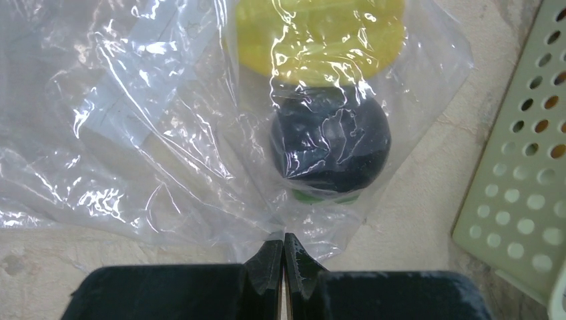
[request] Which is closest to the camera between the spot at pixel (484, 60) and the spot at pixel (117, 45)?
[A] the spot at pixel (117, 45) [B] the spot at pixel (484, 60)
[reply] [A] the spot at pixel (117, 45)
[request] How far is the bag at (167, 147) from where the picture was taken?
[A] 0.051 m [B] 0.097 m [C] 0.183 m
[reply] [C] 0.183 m
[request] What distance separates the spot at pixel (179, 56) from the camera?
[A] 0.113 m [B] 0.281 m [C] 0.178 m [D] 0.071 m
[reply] [C] 0.178 m
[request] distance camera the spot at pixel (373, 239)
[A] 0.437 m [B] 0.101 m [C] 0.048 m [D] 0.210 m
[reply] [D] 0.210 m
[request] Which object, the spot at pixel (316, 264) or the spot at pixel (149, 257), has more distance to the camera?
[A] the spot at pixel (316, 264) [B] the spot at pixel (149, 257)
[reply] [B] the spot at pixel (149, 257)
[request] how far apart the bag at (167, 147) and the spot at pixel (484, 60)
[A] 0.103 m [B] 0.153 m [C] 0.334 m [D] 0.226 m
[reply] [D] 0.226 m
